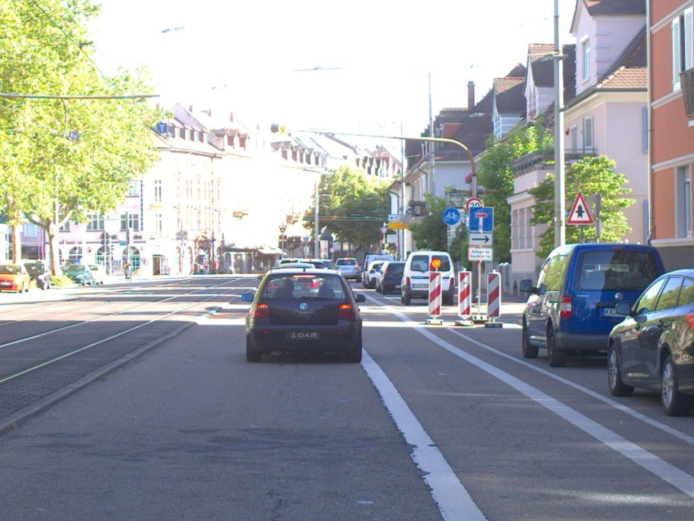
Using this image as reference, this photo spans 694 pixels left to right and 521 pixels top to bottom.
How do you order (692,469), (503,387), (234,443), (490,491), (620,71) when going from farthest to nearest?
(620,71) > (503,387) > (234,443) > (692,469) > (490,491)

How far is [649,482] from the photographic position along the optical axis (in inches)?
523

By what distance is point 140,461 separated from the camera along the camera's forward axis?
14.0m

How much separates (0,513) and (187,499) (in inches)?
51.5

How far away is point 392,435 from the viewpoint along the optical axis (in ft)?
53.7

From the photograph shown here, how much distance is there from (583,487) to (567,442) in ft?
10.3

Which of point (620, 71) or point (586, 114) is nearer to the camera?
point (620, 71)

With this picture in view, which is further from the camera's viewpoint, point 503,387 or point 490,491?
point 503,387

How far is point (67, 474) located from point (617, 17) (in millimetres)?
54722

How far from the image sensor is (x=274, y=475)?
1320 centimetres

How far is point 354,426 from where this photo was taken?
56.4ft

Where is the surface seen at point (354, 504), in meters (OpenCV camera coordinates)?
(0.05, 1.53, 11.76)

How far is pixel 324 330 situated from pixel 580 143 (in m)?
47.9

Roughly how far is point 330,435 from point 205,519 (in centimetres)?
542

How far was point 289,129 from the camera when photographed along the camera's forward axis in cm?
6050

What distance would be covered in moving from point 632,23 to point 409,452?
52.6m

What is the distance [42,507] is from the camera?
11369mm

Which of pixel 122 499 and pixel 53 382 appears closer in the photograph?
pixel 122 499

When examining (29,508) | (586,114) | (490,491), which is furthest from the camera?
(586,114)

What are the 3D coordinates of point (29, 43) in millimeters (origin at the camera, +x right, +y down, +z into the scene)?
(-11251, -7657, 66156)

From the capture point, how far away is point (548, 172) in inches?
2594

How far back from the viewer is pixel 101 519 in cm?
1090

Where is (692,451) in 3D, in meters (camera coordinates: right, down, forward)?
(2.86, 1.57, 15.47)
